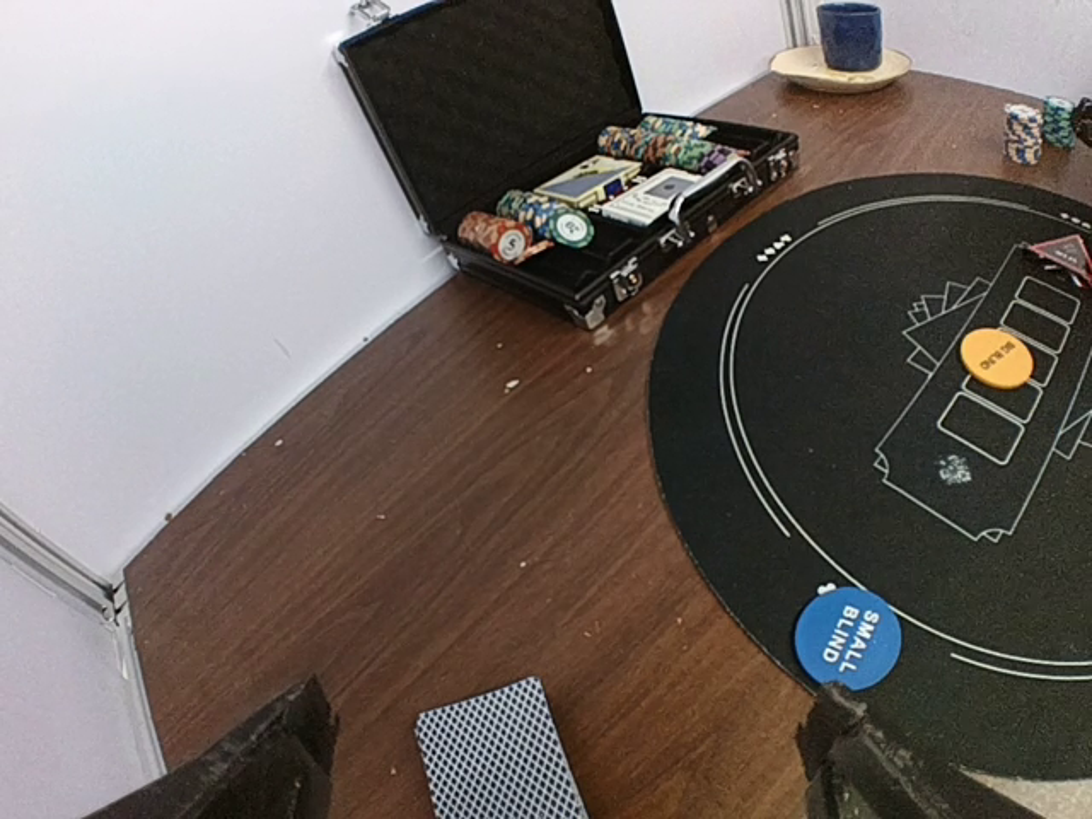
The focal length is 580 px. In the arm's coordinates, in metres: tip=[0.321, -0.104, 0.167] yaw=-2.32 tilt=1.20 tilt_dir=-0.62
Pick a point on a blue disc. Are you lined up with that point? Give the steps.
Blue disc: at (847, 630)
Where the gripper would land if lowered vertically: (682, 800)
Error right in the image ~ 0.081 m
Error up in the image ~ 0.063 m
Image right, in the arm's axes = (cos(yaw), sin(yaw)) = (cos(-2.32), sin(-2.32)) = (-0.681, -0.732)
Image up, in the arm's axes = (-sin(yaw), cos(yaw)) = (0.732, -0.681)
Move = error right * image right + error up * image up = 0.081 * (-0.681, -0.732) + 0.063 * (0.732, -0.681) = (-0.009, -0.102) m
Goal = tip + move = (0.321, -0.104) + (-0.009, -0.102) = (0.312, -0.206) m
Length of the move = sqrt((-0.009)**2 + (-0.102)**2) = 0.102 m
Lined up (within 0.02 m)? 0.102 >= 0.02, so no
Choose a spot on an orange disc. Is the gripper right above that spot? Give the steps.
Orange disc: at (999, 359)
Where the gripper would land if lowered vertically: (682, 800)
Error right in the image ~ 0.227 m
Error up in the image ~ 0.198 m
Image right, in the arm's axes = (cos(yaw), sin(yaw)) = (cos(-2.32), sin(-2.32)) = (-0.681, -0.732)
Image up, in the arm's axes = (-sin(yaw), cos(yaw)) = (0.732, -0.681)
Move = error right * image right + error up * image up = 0.227 * (-0.681, -0.732) + 0.198 * (0.732, -0.681) = (-0.010, -0.301) m
Goal = tip + move = (0.321, -0.104) + (-0.010, -0.301) = (0.311, -0.405) m
Length of the move = sqrt((-0.010)**2 + (-0.301)**2) = 0.301 m
Lined up (within 0.02 m)? 0.301 >= 0.02, so no
